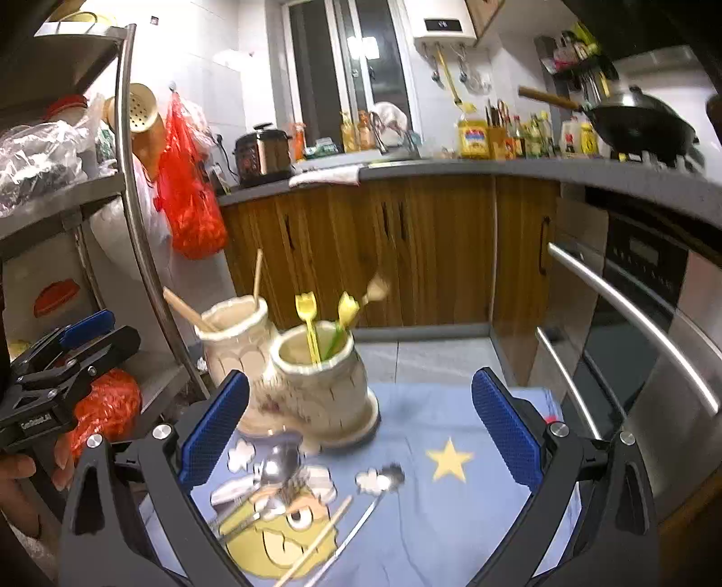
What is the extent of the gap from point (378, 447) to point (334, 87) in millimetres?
1865

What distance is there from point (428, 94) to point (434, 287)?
3.590 feet

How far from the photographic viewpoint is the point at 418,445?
263 millimetres

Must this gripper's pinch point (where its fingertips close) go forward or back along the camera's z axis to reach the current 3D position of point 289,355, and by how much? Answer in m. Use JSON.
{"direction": "forward", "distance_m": 0.151}

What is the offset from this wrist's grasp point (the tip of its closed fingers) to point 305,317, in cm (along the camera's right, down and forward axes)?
(-5.6, -1.4, 16.0)

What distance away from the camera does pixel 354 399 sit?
0.256 m

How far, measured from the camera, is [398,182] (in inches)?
38.20

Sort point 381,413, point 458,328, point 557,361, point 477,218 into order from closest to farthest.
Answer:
1. point 381,413
2. point 557,361
3. point 477,218
4. point 458,328

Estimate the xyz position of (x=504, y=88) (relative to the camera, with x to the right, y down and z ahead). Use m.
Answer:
(0.750, -1.062, 0.967)

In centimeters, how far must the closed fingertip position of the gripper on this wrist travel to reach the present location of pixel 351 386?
13.1

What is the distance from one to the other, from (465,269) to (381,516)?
1.024m

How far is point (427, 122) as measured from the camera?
50.60 inches

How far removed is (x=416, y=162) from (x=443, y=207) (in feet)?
0.647

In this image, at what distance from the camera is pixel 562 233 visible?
0.475m

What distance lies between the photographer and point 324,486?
23.3 cm

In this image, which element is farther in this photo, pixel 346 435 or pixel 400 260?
pixel 400 260

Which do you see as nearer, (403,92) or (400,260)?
(400,260)

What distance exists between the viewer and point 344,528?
18.6cm

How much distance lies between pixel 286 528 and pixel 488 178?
44.25 inches

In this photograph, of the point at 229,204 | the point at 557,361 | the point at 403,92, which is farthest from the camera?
the point at 403,92

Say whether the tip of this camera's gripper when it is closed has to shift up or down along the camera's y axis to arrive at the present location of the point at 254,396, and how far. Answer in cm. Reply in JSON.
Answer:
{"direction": "down", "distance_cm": 6.4}

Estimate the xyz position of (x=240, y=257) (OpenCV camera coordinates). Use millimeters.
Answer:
(-544, -182, 1206)

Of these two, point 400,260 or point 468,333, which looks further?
point 468,333

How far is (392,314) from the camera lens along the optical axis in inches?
48.23

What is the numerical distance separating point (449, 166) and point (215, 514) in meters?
1.096

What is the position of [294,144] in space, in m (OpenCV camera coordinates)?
(-0.390, -0.940, 1.504)

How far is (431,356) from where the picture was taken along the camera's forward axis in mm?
1171
